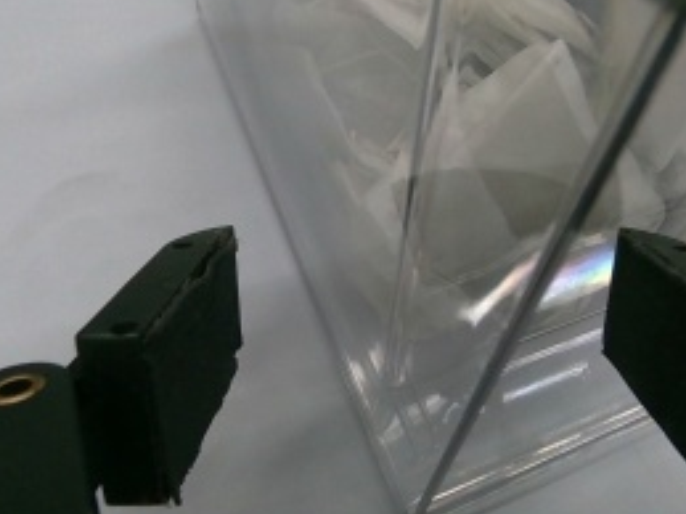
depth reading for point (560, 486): 11.8 cm
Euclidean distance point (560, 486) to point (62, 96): 17.9 cm
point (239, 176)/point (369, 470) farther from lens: point (239, 176)
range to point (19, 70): 19.2 cm
